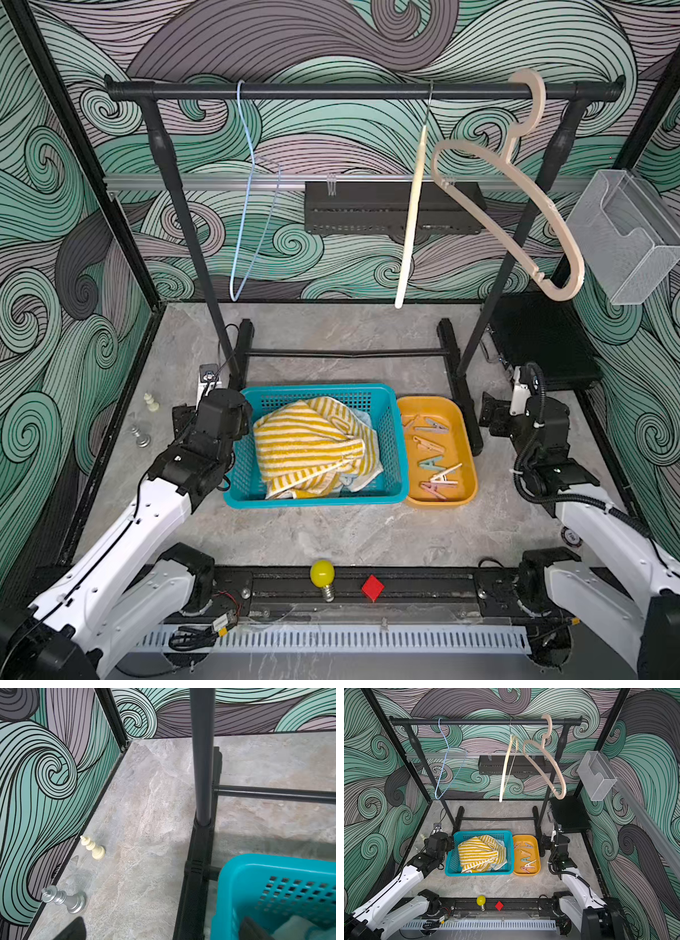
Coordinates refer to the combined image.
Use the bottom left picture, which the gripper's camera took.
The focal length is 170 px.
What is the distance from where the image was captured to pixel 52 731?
0.357 meters

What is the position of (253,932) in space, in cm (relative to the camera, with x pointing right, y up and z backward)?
(3.9, -5.1, -7.5)

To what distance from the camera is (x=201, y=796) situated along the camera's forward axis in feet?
0.763

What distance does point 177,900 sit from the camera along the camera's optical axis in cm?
25.8

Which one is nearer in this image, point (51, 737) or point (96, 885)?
point (96, 885)

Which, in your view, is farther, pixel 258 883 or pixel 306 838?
pixel 306 838

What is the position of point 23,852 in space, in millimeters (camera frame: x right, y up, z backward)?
(-269, -67, -301)

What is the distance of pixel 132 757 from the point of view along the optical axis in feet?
1.643

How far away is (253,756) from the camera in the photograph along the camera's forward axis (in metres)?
0.413

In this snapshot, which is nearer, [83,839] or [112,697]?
[83,839]

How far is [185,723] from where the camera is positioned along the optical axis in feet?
1.699

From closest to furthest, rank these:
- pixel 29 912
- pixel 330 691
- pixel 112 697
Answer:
pixel 29 912
pixel 330 691
pixel 112 697

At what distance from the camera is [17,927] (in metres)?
0.291

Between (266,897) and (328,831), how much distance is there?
0.181 meters

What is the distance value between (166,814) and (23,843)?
0.905ft

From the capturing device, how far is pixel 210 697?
14.6 cm

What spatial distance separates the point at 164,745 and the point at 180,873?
14.20 inches

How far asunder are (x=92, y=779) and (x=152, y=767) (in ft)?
0.568

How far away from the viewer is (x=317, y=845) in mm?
272

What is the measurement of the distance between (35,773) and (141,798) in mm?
211

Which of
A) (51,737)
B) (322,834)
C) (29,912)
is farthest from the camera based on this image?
(51,737)

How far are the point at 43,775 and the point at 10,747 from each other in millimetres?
66

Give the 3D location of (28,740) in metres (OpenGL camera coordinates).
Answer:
(-0.256, 0.125, -0.310)
